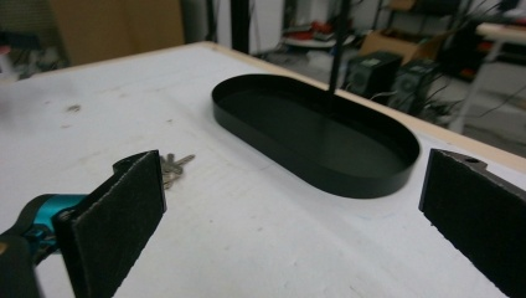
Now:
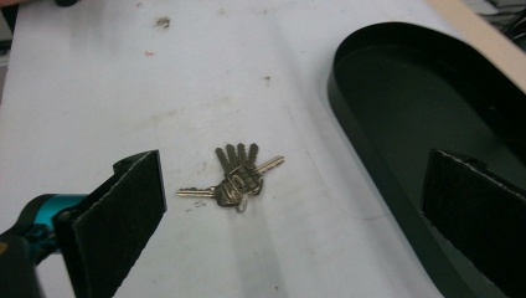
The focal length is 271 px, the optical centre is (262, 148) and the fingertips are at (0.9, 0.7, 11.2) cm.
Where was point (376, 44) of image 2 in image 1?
[238, 91]
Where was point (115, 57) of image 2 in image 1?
[32, 133]
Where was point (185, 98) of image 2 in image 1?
[106, 143]
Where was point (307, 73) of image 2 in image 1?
[197, 113]
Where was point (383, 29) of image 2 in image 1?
[237, 81]
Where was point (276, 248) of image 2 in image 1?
[204, 200]
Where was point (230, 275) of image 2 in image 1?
[173, 225]
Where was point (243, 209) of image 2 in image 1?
[171, 188]
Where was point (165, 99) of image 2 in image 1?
[88, 148]
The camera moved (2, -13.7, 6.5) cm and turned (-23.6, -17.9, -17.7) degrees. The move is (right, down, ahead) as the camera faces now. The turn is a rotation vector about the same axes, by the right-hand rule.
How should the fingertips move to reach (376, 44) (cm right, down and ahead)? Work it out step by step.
Match in image 1: (238, 91)
Lens distortion: small
Corrected for the turn = (238, 91) rotated by (23.6, 17.9, 17.7) degrees = (372, -40)
Parallax in y = -40 - 44 = -84 px
Pixels from centre = -40 - 148 = -188 px
Depth = (focal length × move down - pixels from centre × move ahead) / parallax = (271 × (-13.7) - (-188) × 6.5) / (-84) = (-3712.7 - (-1222)) / (-84) = -2490.7 / (-84) = 29.7 cm
Right of the camera ≈ 12.6 cm
Down from the camera ≈ -11.5 cm
From the fingertips = (right, down, depth) - fingertips = (12.6, -11.5, 29.7) - (0.9, 0.7, 11.2) = (11.7, -12.2, 18.5) cm
If I closed now, would that point be between the fingertips? no
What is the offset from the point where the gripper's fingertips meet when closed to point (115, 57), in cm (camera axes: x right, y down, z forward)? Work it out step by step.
Match in image 1: (32, 133)
Lens distortion: small
Corrected for the turn = (32, 133) rotated by (23.6, 17.9, 17.7) degrees = (158, -31)
Parallax in y = -31 - 57 = -88 px
Pixels from centre = -31 - 148 = -179 px
Depth = (focal length × move down - pixels from centre × move ahead) / parallax = (271 × (-13.7) - (-179) × 6.5) / (-88) = (-3712.7 - (-1163.5)) / (-88) = -2549.2 / (-88) = 29.0 cm
Right of the camera ≈ -15.9 cm
Down from the camera ≈ -9.8 cm
From the fingertips = (right, down, depth) - fingertips = (-15.9, -9.8, 29.0) - (0.9, 0.7, 11.2) = (-16.8, -10.5, 17.8) cm
If I closed now, would that point be between the fingertips? no
